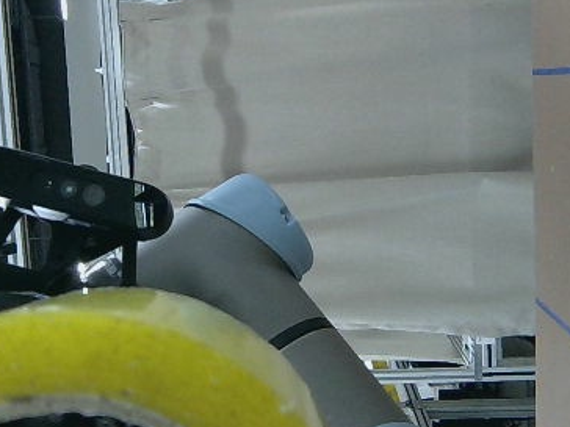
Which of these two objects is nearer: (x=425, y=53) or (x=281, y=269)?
(x=281, y=269)

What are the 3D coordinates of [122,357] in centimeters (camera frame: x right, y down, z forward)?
(-2.1, 1.9, 9.5)

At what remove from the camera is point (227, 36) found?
182.3 cm

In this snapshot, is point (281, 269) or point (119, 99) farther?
point (119, 99)

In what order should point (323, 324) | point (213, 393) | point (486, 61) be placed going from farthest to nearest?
1. point (486, 61)
2. point (323, 324)
3. point (213, 393)

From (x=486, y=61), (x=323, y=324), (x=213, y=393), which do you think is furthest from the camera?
(x=486, y=61)

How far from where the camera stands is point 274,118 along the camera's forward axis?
1848 mm

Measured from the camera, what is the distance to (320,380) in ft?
1.297

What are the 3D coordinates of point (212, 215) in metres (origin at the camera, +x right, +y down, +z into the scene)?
(-0.044, 0.001, 0.435)

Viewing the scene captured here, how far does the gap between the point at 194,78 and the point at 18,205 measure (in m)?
1.578

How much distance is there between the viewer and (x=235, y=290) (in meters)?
0.417

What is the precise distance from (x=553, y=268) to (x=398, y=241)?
68.1 centimetres

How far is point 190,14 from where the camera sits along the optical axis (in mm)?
1818

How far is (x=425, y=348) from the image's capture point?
2.054 metres

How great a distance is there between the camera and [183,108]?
1856mm

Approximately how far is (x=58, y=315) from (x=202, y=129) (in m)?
1.782

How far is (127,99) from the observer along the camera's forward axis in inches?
73.34

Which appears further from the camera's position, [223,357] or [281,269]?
[281,269]

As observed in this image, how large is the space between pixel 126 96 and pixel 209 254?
1520 mm

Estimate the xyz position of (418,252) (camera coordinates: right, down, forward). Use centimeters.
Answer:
(34.0, 9.8, 186.6)

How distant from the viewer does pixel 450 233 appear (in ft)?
6.075

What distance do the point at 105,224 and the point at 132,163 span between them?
1654 millimetres

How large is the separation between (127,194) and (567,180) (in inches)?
37.42
